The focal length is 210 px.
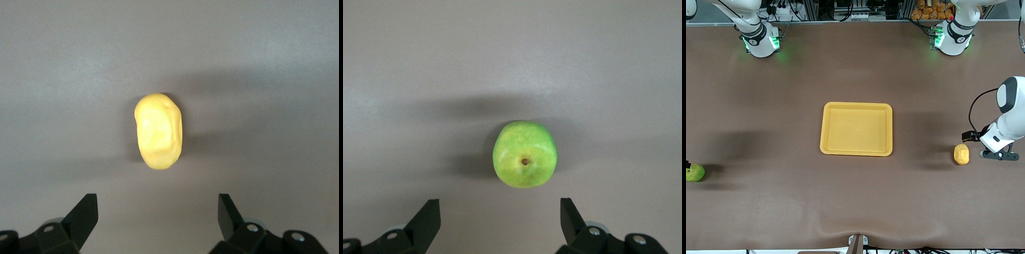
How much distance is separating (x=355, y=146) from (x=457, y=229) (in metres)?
0.194

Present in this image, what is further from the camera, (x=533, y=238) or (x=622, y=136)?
(x=533, y=238)

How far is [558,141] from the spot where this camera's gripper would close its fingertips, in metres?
0.153

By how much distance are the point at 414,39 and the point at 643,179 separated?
378mm

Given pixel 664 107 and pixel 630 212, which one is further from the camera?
pixel 630 212

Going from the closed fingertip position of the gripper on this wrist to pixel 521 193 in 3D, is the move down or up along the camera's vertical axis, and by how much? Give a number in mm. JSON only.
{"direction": "down", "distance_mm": 37}

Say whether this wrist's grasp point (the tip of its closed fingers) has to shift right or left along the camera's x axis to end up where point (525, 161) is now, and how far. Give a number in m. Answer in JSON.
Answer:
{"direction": "right", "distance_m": 0.024}

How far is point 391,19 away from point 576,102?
0.272 meters

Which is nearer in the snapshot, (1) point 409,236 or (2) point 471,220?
(1) point 409,236

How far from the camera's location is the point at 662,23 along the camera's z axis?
266mm

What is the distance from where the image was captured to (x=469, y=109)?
0.936 feet

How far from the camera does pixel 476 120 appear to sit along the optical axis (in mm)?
287

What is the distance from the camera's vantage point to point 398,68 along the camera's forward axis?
0.278 meters

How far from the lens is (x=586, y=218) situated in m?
0.308

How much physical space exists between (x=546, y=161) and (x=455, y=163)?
0.457 feet

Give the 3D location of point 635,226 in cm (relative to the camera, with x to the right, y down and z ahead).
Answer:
(18.5, 15.0, 30.8)

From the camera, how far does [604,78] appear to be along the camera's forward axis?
0.909 ft

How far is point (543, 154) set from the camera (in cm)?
23.0

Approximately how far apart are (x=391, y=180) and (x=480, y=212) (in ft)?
0.460

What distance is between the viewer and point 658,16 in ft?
0.868

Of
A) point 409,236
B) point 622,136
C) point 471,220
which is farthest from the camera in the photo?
point 471,220

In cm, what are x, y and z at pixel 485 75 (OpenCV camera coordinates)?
(-3.9, -7.1, 27.8)

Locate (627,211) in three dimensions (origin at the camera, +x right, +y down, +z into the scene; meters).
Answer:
(0.171, 0.127, 0.305)

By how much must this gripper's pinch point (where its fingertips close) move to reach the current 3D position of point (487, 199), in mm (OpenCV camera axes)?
(-28, 47, 141)

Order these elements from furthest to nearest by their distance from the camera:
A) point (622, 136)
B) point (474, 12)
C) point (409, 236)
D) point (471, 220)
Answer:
point (471, 220)
point (622, 136)
point (474, 12)
point (409, 236)

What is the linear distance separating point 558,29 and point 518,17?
5.6 centimetres

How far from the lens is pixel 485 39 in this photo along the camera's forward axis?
27.1 cm
